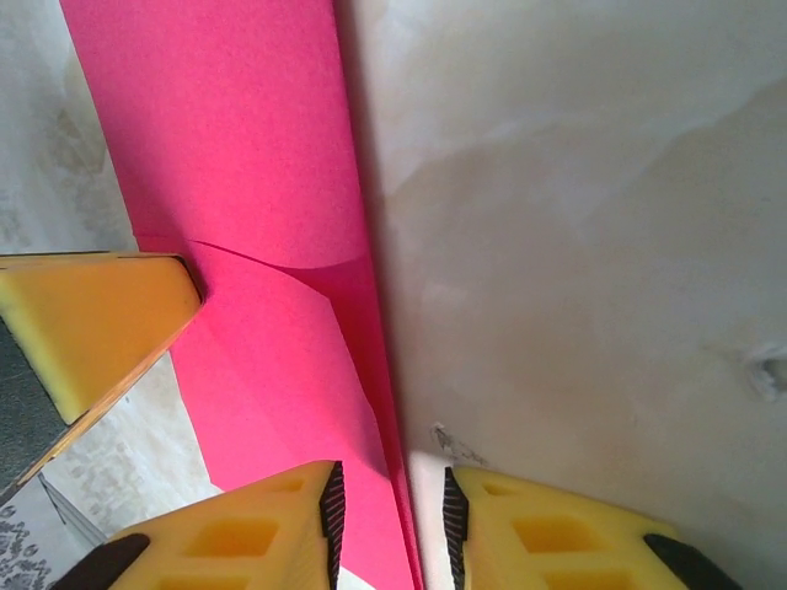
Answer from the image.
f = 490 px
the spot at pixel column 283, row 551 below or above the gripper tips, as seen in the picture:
Below.
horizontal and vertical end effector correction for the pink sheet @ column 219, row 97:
3.3 cm to the left and 6.7 cm up.
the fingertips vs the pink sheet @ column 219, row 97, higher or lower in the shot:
Lower.
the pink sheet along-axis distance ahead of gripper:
3.0 cm.
